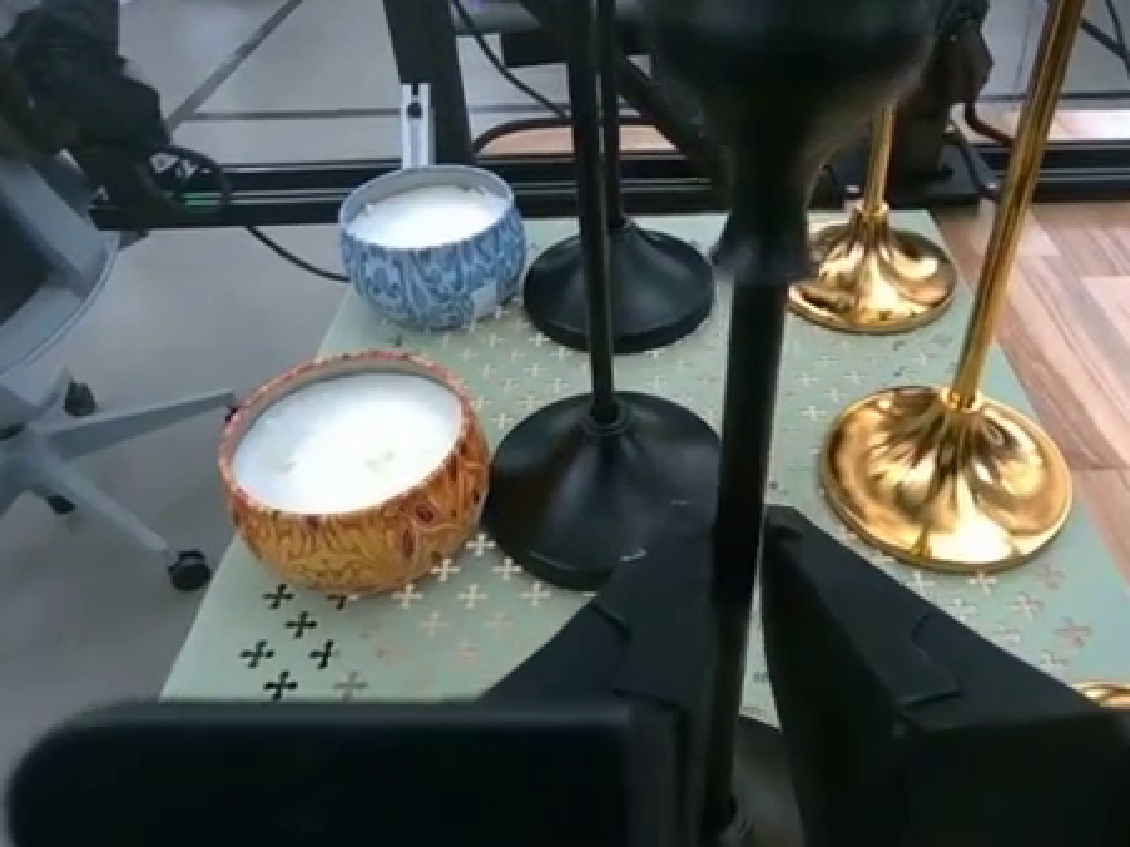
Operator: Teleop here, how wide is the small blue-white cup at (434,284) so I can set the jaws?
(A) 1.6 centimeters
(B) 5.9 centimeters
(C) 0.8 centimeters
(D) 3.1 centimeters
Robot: B
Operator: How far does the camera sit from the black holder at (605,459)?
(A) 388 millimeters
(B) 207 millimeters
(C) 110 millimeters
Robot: B
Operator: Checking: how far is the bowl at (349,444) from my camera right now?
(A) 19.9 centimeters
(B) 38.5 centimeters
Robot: A
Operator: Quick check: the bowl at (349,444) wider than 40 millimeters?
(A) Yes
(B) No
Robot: A
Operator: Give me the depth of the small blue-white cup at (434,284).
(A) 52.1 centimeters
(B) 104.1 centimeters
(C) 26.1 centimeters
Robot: C
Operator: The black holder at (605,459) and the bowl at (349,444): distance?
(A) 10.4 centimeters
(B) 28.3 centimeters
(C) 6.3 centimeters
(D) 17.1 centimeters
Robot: C
